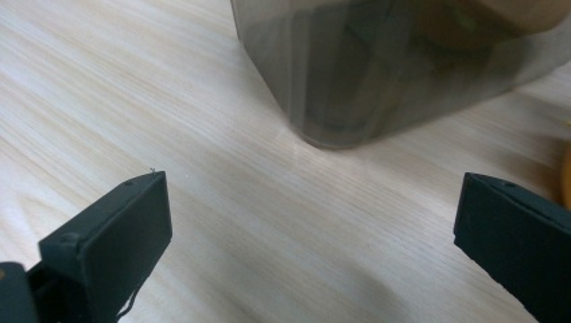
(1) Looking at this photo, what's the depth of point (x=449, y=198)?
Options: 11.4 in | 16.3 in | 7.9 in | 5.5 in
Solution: 5.5 in
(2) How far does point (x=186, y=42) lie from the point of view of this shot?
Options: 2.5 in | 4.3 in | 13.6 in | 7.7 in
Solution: 7.7 in
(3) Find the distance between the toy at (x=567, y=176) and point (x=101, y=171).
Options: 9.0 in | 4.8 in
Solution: 9.0 in
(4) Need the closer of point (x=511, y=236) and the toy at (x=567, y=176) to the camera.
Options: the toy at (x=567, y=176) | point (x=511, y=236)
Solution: point (x=511, y=236)
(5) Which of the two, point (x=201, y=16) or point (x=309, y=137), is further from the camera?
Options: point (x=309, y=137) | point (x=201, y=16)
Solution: point (x=201, y=16)
